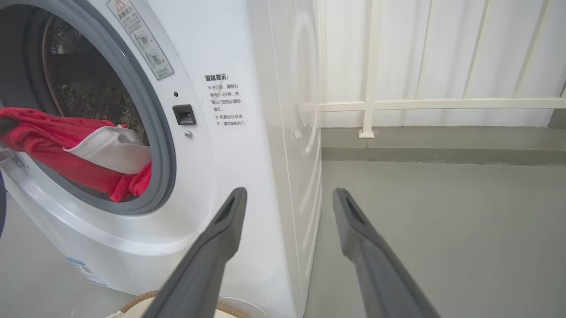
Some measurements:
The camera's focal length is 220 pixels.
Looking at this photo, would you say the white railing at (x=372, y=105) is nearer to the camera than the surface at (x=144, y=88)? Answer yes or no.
No
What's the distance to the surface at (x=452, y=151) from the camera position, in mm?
Approximately 813 mm
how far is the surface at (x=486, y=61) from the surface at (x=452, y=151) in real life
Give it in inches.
Approximately 14.3 in
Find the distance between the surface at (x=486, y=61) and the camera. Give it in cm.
Approximately 78.1 cm
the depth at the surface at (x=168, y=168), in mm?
Approximately 270 mm
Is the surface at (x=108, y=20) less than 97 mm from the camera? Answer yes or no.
No
